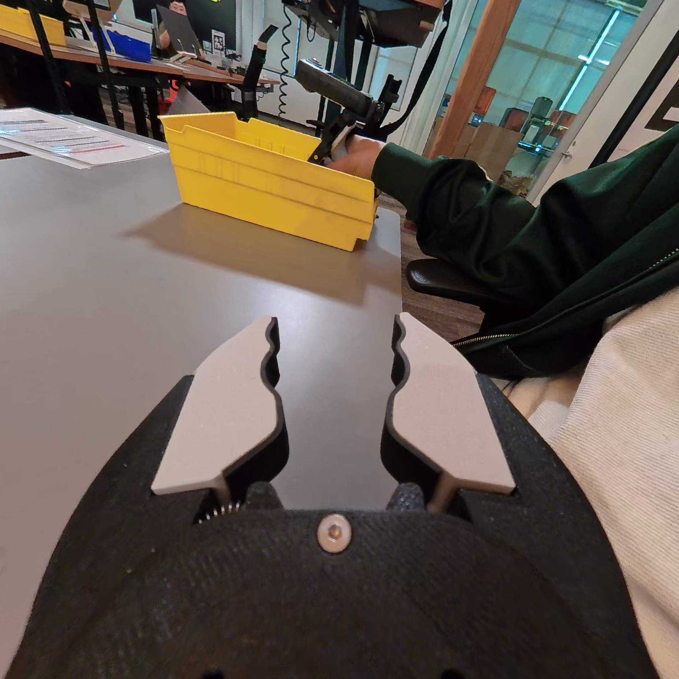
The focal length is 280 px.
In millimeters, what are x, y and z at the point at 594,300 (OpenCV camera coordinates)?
(235, -36, 262)

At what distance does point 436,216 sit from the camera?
0.417 metres

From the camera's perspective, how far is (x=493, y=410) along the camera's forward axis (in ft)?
0.258

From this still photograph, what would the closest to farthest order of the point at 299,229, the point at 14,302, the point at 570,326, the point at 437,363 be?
the point at 437,363 → the point at 14,302 → the point at 570,326 → the point at 299,229

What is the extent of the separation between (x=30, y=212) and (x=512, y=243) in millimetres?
570

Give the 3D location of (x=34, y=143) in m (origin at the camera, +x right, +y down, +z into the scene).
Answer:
(-0.490, -0.315, 0.457)

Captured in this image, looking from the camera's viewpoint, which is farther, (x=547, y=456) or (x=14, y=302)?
(x=14, y=302)

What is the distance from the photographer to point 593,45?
12.448 feet

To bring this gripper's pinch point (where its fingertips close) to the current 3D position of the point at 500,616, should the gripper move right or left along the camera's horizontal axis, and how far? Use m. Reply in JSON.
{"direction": "right", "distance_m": 0.025}

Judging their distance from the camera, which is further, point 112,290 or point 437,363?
point 112,290

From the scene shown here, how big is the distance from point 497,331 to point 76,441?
1.272 ft

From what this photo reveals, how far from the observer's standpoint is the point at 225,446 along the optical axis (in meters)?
0.069

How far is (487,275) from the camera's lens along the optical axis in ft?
1.265

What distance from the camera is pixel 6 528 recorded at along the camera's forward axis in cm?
13.0

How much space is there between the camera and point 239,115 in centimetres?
319.3

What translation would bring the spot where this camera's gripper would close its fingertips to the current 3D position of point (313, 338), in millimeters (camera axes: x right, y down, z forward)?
(-24, 9, 130)

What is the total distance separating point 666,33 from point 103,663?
13.348 ft

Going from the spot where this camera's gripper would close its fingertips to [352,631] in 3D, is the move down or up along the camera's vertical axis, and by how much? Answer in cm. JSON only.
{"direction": "down", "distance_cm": 5.0}

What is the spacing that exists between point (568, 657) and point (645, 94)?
3.175ft

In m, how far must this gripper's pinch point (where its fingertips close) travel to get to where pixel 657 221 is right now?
0.298

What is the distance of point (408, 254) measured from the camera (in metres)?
2.332

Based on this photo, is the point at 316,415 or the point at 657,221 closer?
the point at 316,415

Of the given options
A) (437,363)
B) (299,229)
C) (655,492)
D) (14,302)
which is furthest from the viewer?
(299,229)

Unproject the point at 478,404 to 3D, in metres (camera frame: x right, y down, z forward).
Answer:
(0.039, 0.018, 0.080)

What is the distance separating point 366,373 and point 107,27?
648.2 centimetres

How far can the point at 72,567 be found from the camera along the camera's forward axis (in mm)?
49

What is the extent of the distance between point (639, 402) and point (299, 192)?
40.4cm
